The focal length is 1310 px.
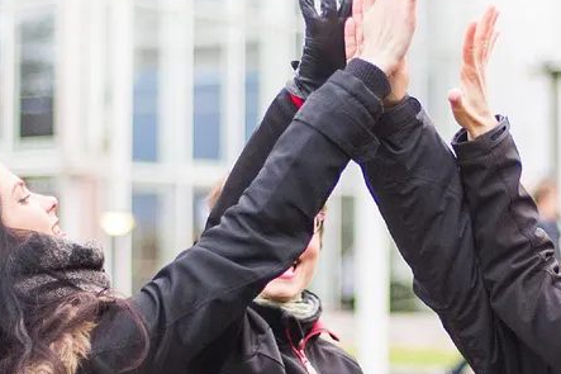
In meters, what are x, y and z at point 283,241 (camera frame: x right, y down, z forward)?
(0.01, 0.10, 2.50)

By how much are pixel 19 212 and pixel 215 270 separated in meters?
0.40

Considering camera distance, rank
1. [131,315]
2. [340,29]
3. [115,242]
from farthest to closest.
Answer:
[115,242] → [340,29] → [131,315]

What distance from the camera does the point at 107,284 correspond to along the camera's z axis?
256 centimetres

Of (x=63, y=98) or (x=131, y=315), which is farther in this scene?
(x=63, y=98)

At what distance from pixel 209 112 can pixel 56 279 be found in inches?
959

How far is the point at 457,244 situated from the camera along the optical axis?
264 cm

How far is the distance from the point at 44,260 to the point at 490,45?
100 cm

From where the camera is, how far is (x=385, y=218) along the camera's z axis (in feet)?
9.12

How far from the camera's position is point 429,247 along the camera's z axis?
8.66 ft

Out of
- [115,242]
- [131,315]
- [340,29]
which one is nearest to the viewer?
[131,315]

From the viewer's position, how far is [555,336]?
100 inches

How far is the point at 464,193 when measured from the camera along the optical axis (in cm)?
269

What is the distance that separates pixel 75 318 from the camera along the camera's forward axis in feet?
7.91

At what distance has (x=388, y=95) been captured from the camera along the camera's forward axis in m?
2.64

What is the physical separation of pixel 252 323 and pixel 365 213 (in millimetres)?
9149

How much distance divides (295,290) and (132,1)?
22.7 metres

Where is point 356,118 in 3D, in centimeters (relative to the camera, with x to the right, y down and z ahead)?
(15, -13, 254)

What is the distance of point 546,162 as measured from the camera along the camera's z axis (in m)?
29.5

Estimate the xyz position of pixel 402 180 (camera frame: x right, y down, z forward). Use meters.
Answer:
(0.25, -0.01, 2.65)

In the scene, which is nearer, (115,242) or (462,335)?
(462,335)

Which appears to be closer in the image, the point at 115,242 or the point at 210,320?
the point at 210,320

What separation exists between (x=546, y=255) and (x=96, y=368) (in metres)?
0.93
